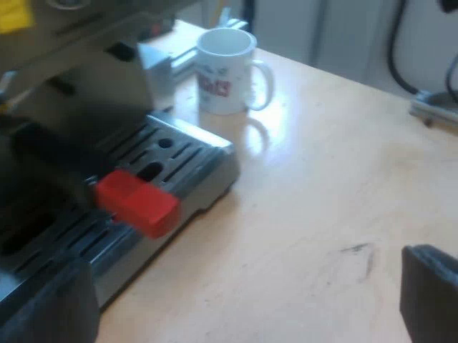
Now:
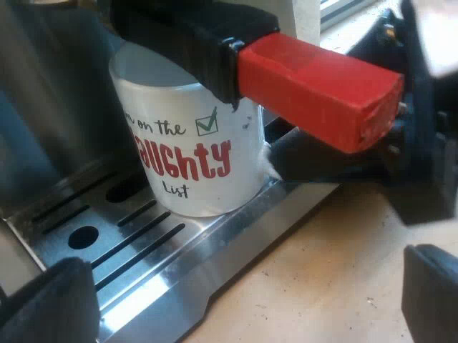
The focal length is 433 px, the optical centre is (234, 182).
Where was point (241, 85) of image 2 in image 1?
[98, 200]
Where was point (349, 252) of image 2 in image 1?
[195, 268]
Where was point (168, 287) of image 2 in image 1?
hidden
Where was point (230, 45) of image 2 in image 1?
[89, 183]
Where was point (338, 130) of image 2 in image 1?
[148, 229]
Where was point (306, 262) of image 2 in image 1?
[165, 280]
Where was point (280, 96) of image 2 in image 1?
[119, 210]
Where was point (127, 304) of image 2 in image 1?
hidden
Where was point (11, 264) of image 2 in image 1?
out of view
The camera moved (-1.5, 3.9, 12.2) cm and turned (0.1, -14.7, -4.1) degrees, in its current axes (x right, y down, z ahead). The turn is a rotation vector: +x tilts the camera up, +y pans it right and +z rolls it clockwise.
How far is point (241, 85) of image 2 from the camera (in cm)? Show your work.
Match in image 1: (98, 200)
Lens distortion: small
Without the rotation = (98, 200) rotated by (-0.1, 14.7, 4.1) degrees = (212, 194)
Disparity in y = 194 − 85 = 109 px
Pixels from centre = 194 − 182 = 12 px
Depth = (focal length × move down − pixels from centre × move ahead) ÷ disparity = (433 × 3.9 − 12 × 12.2) ÷ 109 = (1688.7 − 146.4) ÷ 109 = 1542.3 ÷ 109 = 14.1 cm
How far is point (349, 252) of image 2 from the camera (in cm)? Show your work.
Match in image 1: (195, 268)
Lens distortion: small
Without the rotation = (195, 268) rotated by (-0.1, 14.7, 4.1) degrees = (301, 270)
Disparity in x = 301 − 349 = -48 px
Pixels from centre = 301 − 234 = 67 px
Depth = (focal length × move right − pixels from centre × move ahead) ÷ disparity = (433 × (-1.5) − 67 × 12.2) ÷ (-48) = (-649.5 − 817.4) ÷ (-48) = -1466.9 ÷ (-48) = 30.6 cm
